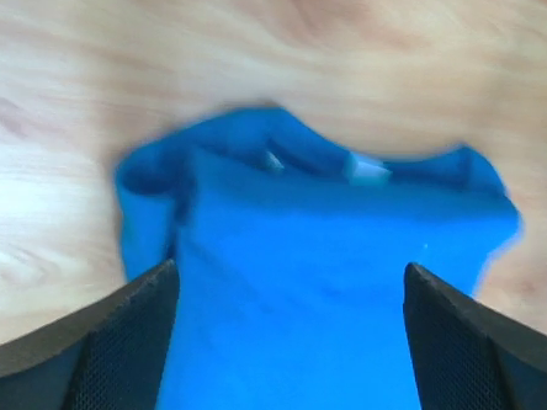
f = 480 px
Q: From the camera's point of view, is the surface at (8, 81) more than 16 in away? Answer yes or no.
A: no
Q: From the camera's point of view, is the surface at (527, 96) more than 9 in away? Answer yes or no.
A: yes
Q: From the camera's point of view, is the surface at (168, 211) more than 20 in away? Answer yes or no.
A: no
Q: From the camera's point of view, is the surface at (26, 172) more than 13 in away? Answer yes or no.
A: no
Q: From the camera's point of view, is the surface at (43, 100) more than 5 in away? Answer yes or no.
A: yes
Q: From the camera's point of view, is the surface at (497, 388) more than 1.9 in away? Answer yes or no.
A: yes
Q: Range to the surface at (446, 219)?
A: approximately 12.1 in
